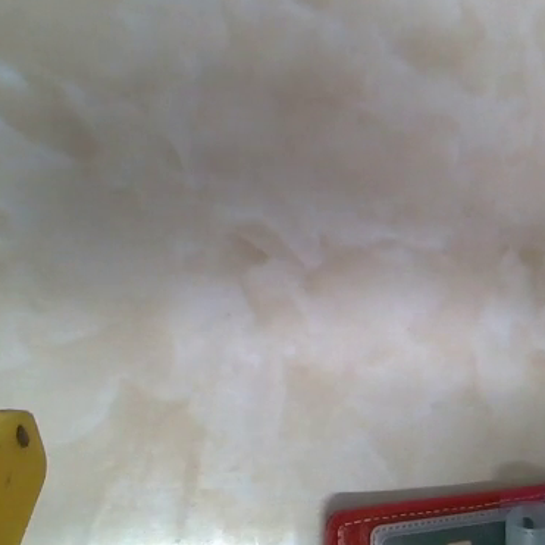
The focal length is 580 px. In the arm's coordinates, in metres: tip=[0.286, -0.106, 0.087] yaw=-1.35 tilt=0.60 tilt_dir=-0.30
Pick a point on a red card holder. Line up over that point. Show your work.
Red card holder: at (351, 528)
Going straight down, the gripper lands at: (240, 365)
Gap right in the image ≈ 0.033 m
Gap up in the image ≈ -0.048 m
Image right, in the arm's axes = (cos(yaw), sin(yaw)) = (cos(-1.35), sin(-1.35)) = (0.219, -0.976)
Image up, in the arm's axes = (-sin(yaw), cos(yaw)) = (0.976, 0.219)
Move = gap right × image right + gap up × image up = 0.033 × (0.219, -0.976) + (-0.048) × (0.976, 0.219) = (-0.040, -0.043) m
New position = tip + move = (0.286, -0.106) + (-0.040, -0.043) = (0.246, -0.149) m
Distance to move = √((-0.040)² + (-0.043)²) = 0.059 m
Lined up before the move (within 0.02 m)? 0.059 ≥ 0.02, so no
